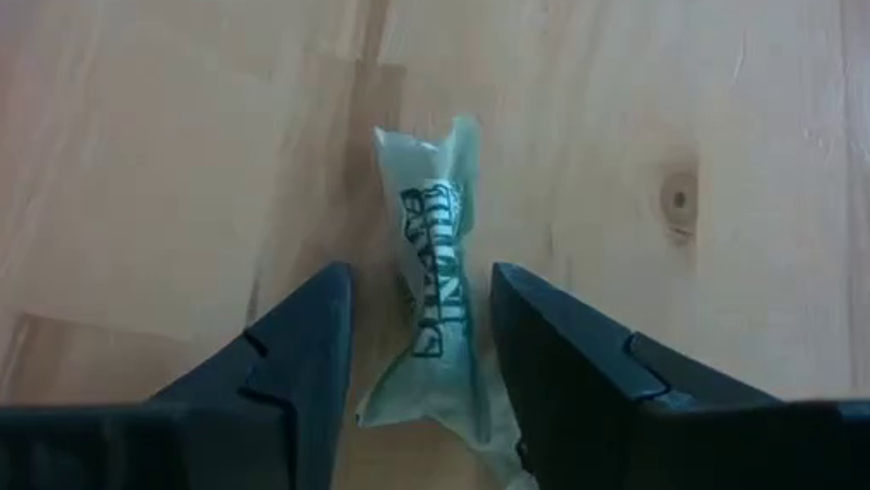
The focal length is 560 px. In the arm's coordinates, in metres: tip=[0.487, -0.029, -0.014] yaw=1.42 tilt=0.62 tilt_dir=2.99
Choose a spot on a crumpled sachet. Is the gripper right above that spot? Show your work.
Crumpled sachet: pixel (432, 274)
Spot straight below the gripper: (435, 294)
Gap right in the image: about -0.002 m
Gap up in the image: about 0.002 m
Image right, in the arm's axes = (cos(yaw), sin(yaw)) = (cos(1.42), sin(1.42)) = (0.150, 0.989)
Image up, in the arm's axes = (-sin(yaw), cos(yaw)) = (-0.989, 0.150)
Move = gap right * image right + gap up * image up = -0.002 * (0.150, 0.989) + 0.002 * (-0.989, 0.150) = (-0.002, -0.002) m
Goal = tip + move = (0.487, -0.029) + (-0.002, -0.002) = (0.485, -0.031) m
Length of the move = sqrt((-0.002)^2 + (-0.002)^2) = 0.003 m
Lined up (within 0.02 m)? 0.003 < 0.02, so yes
